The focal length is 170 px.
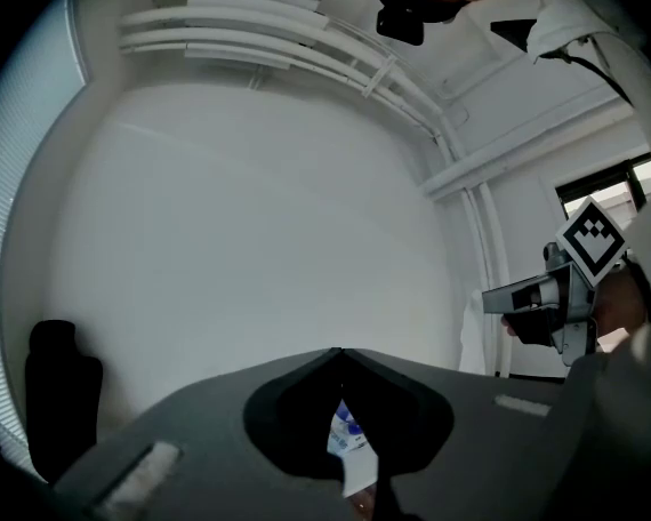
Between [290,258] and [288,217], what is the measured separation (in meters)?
0.21

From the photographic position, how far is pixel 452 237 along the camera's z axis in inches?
60.82

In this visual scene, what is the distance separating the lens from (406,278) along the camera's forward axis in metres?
1.10

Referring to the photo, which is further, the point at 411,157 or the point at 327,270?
the point at 411,157

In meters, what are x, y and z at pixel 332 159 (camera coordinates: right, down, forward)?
(0.044, -0.687, 1.079)

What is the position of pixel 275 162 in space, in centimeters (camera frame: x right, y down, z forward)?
(-28.5, -55.5, 89.9)

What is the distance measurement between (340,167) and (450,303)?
1440mm

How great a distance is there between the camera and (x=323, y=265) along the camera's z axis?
870mm

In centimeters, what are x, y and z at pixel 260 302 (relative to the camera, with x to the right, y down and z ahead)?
(-27.8, 17.7, 70.7)

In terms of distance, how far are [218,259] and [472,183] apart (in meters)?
1.93

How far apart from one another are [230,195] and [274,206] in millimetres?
223

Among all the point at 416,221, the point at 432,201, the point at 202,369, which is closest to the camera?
the point at 202,369

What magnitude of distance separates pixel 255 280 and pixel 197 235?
32.5cm

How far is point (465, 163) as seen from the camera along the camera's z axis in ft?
3.49

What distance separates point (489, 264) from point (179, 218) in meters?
2.06

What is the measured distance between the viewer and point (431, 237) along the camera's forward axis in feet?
4.43

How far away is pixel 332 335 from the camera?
796 mm

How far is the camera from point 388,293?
1.00 m

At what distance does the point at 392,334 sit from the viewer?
942 mm

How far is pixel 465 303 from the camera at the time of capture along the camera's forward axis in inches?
55.31

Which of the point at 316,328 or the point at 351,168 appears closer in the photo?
the point at 316,328

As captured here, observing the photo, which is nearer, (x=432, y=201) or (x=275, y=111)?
(x=275, y=111)

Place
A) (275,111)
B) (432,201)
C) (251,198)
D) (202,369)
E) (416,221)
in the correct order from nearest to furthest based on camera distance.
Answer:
(202,369), (251,198), (275,111), (416,221), (432,201)
